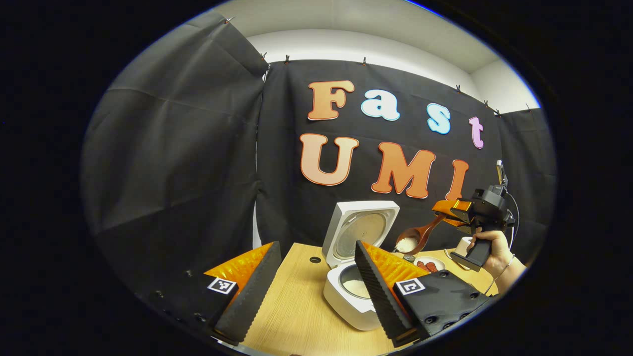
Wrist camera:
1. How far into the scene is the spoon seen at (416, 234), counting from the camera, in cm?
31.5 centimetres
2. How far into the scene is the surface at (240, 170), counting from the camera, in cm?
79.7 centimetres
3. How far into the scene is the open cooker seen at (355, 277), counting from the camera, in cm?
44.1 centimetres
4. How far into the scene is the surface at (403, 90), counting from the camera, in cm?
74.6 centimetres
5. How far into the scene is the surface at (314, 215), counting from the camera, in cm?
93.7 centimetres
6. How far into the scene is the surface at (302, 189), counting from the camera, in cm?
93.9 centimetres
